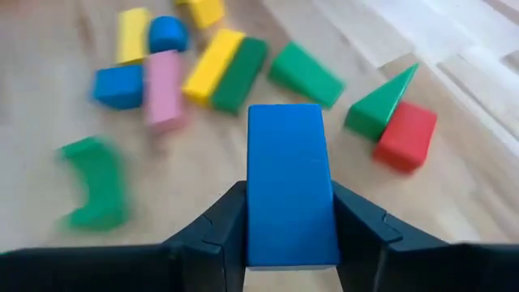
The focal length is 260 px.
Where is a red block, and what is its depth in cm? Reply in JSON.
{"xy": [401, 151], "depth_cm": 16.7}
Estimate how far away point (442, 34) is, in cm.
23.7
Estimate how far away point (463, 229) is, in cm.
16.6
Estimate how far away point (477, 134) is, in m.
0.193
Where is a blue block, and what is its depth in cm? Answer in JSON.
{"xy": [293, 235], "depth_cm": 8.3}
